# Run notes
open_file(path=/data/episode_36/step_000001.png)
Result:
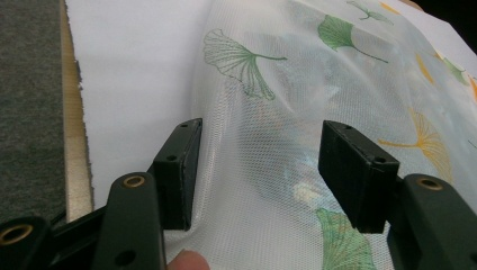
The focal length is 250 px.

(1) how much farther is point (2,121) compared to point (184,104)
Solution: Around 45.0 cm, I think.
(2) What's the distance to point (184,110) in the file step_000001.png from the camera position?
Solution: Somewhere near 13.7 cm.
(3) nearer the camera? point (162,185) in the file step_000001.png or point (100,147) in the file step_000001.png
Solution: Point (162,185) in the file step_000001.png is the nearer one.
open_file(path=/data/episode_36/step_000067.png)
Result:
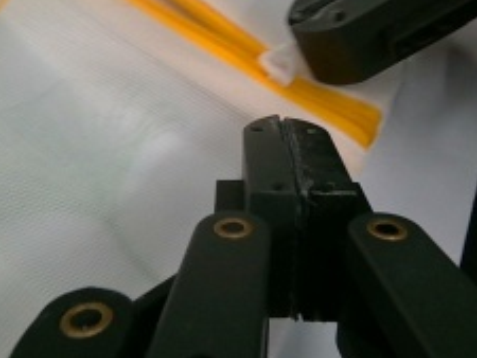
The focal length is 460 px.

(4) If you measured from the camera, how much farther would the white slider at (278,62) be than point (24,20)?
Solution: Just about 2.1 cm.
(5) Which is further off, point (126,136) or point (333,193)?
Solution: Probably point (126,136).
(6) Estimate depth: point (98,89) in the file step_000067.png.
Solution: Looks like 10.6 cm.
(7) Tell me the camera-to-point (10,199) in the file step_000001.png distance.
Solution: 53.4 cm from the camera.
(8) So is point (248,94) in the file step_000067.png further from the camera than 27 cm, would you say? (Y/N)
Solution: N
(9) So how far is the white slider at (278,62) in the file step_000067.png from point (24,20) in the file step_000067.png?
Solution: My estimate is 6.5 cm.
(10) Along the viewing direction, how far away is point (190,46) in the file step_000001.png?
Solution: Close to 16.5 cm.
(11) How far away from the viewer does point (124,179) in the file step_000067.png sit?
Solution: Looks like 10.0 cm.
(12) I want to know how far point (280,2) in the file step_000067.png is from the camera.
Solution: Around 14.1 cm.
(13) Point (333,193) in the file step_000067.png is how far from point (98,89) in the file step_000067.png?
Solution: My estimate is 6.5 cm.
